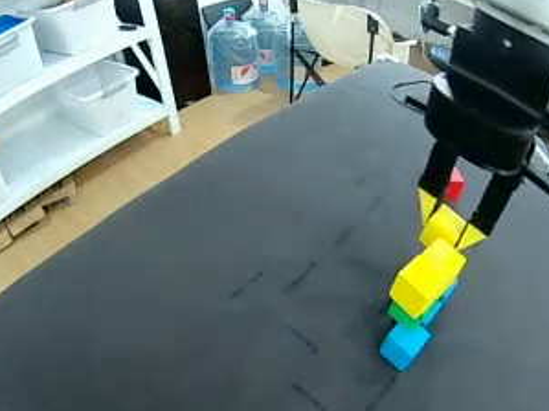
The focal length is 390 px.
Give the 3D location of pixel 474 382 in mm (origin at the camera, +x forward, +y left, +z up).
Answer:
(301, -198, -147)

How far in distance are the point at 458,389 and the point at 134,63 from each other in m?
1.87

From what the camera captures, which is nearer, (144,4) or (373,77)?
(373,77)

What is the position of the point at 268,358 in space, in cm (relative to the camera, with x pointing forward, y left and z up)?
(31.1, 0.2, -12.9)

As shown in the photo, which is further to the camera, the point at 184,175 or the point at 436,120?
the point at 184,175

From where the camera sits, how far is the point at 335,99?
631mm

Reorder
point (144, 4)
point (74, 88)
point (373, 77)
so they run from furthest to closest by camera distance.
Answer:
point (74, 88)
point (144, 4)
point (373, 77)

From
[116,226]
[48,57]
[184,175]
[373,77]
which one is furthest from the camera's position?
[48,57]

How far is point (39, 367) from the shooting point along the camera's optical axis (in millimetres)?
284

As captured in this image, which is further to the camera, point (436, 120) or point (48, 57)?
point (48, 57)

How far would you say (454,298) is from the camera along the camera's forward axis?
36.7cm

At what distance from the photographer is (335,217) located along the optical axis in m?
0.44

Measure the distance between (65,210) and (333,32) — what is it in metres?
1.35

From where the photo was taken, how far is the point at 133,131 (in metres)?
1.61

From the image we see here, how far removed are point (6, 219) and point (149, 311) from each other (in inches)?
55.17

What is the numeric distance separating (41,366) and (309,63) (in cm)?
181.2

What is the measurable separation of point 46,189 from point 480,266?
159.0 cm

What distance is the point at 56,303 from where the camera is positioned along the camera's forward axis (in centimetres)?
33.7

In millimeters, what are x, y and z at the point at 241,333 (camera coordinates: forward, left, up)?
(328, 28, -112)

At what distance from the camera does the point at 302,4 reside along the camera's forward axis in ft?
4.92

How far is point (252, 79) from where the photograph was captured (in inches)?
81.59

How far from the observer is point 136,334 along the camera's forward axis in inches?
12.58

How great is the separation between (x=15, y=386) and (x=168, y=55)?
1.76 metres
